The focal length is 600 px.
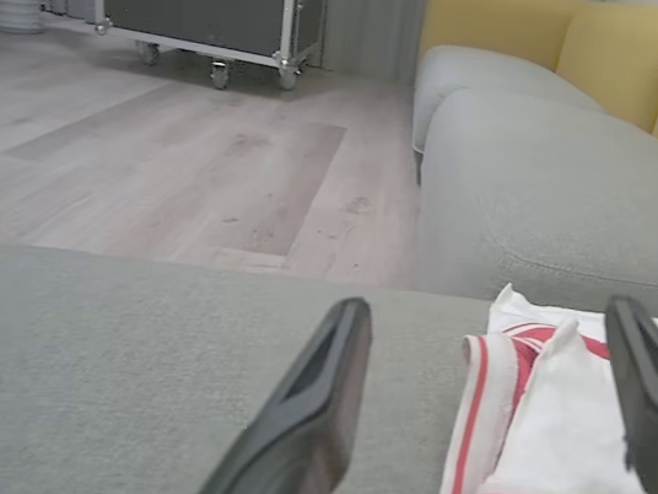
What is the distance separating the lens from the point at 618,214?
664 mm

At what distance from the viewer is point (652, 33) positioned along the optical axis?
1.58 meters

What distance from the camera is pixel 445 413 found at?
11.01 inches

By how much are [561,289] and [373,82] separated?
2947 mm

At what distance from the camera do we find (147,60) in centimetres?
284.4

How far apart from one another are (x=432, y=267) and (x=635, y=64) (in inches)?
50.04

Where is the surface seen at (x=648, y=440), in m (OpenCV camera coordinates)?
(0.043, 0.027, 0.074)

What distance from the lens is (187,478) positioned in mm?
238

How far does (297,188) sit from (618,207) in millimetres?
1084

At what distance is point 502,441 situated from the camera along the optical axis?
234 mm

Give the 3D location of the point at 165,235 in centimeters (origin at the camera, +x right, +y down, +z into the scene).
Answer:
(-31.5, -2.2, 131.0)

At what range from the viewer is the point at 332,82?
3141 millimetres

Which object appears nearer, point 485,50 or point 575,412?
point 575,412

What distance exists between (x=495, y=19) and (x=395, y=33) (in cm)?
99.2

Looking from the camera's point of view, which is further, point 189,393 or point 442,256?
point 442,256

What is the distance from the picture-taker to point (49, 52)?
9.033ft

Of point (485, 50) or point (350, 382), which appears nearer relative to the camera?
point (350, 382)

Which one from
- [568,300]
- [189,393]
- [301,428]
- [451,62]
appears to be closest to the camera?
[301,428]

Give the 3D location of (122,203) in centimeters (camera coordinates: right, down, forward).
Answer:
(-43.1, -9.2, 143.6)

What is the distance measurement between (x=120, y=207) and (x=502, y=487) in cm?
132.7

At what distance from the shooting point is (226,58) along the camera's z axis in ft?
8.44

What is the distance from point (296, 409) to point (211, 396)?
0.21m

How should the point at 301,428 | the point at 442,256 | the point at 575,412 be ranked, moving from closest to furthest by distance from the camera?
the point at 301,428, the point at 575,412, the point at 442,256
